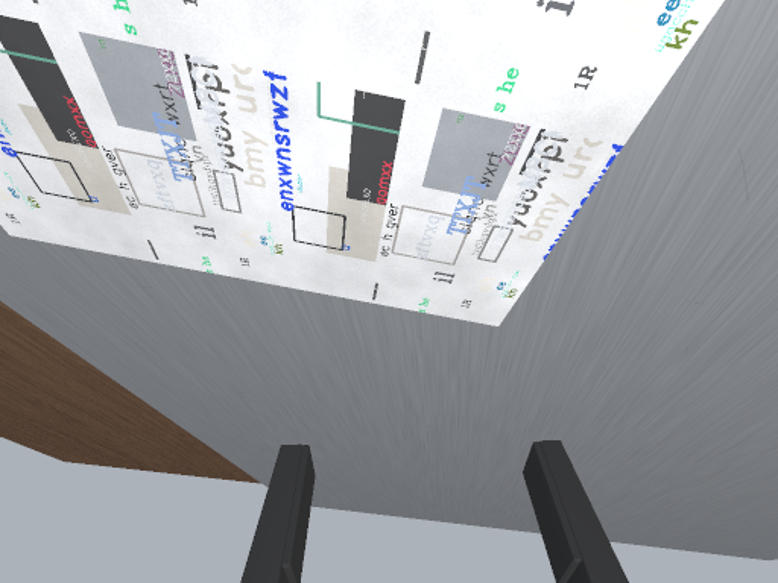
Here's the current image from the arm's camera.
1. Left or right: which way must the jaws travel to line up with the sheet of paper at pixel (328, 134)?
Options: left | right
left
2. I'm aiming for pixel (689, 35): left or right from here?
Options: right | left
right
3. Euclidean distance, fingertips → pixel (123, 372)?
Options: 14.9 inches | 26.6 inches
14.9 inches
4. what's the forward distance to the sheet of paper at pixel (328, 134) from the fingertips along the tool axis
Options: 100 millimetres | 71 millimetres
100 millimetres
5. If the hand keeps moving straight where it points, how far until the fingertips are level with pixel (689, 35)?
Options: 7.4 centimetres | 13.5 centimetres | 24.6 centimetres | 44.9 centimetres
7.4 centimetres
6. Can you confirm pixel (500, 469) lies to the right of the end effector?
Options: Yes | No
Yes
